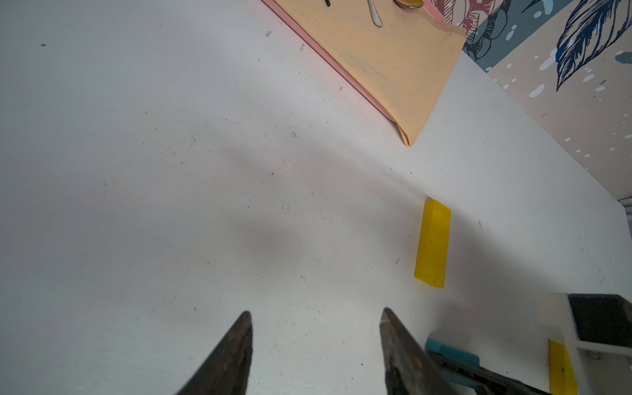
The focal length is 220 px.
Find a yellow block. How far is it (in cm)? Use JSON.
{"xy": [435, 223], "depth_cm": 26.0}
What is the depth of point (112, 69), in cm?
17.5
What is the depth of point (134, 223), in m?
0.158
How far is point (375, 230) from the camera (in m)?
0.239
